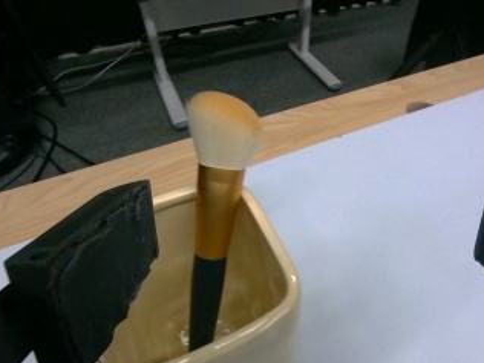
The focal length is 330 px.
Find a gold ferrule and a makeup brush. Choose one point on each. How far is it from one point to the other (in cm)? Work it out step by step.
Gold ferrule: at (218, 179), depth ≈ 15.3 cm
Makeup brush: at (222, 118), depth ≈ 14.1 cm
Offset across the image ≈ 2.6 cm
Depth offset = 15.3 - 14.1 = 1.2 cm
Straight-line distance = √(offset across the image² + depth offset²) = √(2.6² + 1.2²) = 2.9 cm
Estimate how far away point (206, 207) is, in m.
0.156
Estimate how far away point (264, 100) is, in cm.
152.7
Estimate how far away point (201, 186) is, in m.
0.155
